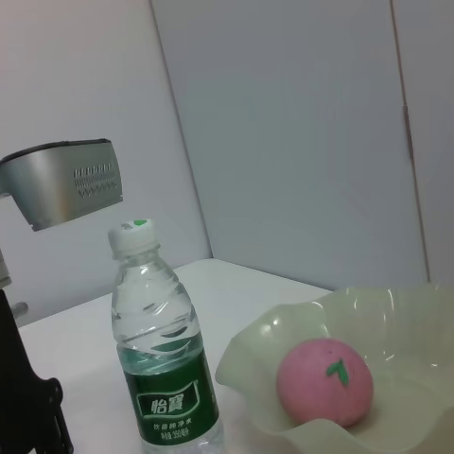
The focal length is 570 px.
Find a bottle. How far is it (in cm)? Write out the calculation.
Position in the image: (164, 377)
Endpoints: (116, 351), (200, 332)
Size in pixels = √((200 − 116)² + (351 − 332)²) = 86 px
Actual size ≈ 5.9 cm
Distance from the camera = focal length × actual size ÷ size in pixels = 570 × 5.9 ÷ 86 = 39.1 cm
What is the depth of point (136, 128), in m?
0.846
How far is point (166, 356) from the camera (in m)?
0.383
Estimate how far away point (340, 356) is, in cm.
40.7
